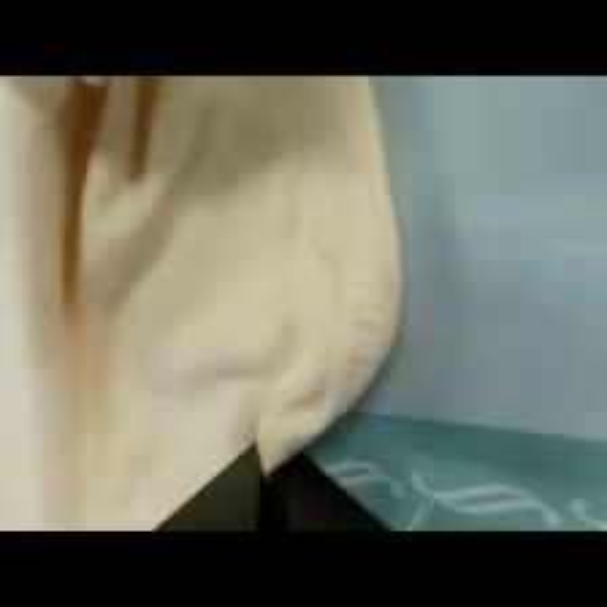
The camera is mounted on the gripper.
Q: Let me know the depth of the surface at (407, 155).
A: around 12.6 centimeters
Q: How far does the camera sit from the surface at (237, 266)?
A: around 15.7 centimeters
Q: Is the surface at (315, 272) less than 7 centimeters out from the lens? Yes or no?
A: no
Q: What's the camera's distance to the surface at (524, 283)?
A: around 12.3 centimeters
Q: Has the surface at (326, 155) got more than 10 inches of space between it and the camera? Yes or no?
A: no
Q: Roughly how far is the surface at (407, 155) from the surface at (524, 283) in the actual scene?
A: around 3.4 centimeters
